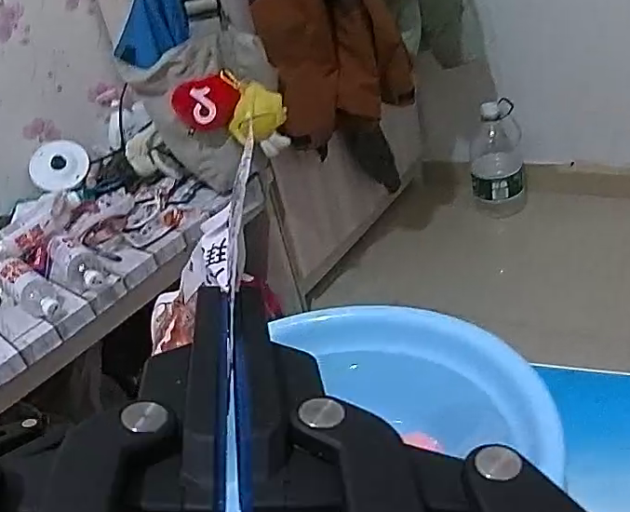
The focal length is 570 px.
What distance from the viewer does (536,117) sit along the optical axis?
157.5 centimetres

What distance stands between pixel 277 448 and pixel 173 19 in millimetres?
1055

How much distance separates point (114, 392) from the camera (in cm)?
113.5

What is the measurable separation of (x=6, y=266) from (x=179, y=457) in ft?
3.251

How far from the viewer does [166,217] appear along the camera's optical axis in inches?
43.11

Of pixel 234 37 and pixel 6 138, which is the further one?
pixel 6 138

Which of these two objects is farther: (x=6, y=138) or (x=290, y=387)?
(x=6, y=138)

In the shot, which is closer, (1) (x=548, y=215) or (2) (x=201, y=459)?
(2) (x=201, y=459)

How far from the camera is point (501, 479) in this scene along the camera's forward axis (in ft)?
0.241

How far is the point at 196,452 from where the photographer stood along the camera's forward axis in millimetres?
81

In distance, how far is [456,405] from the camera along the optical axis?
0.372 m

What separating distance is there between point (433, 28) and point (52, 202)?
0.981 metres

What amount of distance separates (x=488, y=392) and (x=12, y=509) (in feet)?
1.068

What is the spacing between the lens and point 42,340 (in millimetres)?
846

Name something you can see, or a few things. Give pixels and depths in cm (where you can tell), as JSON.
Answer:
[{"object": "packet", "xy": [236, 230]}, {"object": "basin", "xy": [464, 379], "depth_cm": 36.5}, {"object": "water bottle", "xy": [499, 155]}]

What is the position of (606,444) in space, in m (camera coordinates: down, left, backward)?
(0.142, -0.211, -0.356)

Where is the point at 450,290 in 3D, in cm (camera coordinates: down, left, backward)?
(9.6, -34.8, -143.1)

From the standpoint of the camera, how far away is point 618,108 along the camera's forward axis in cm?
141.5
